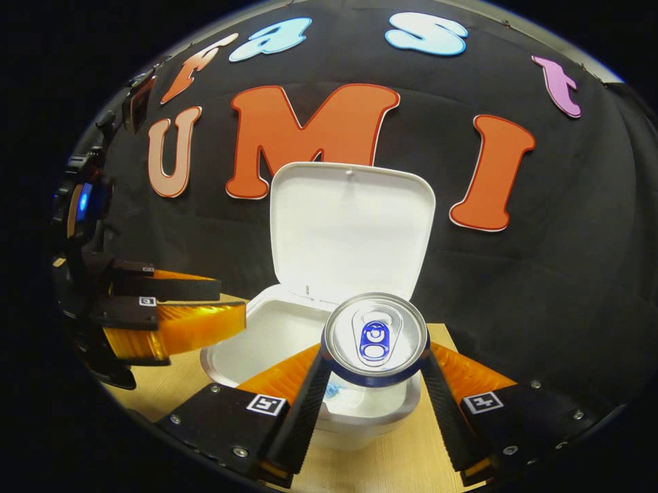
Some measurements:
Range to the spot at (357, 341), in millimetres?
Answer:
approximately 108 millimetres
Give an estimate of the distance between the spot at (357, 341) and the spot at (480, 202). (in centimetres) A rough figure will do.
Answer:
approximately 43 centimetres
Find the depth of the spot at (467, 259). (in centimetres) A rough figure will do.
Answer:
approximately 44 centimetres
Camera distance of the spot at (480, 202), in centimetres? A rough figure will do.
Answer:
approximately 37 centimetres
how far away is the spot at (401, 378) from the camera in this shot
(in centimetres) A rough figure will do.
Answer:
approximately 9 centimetres
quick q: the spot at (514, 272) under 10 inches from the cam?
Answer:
nope
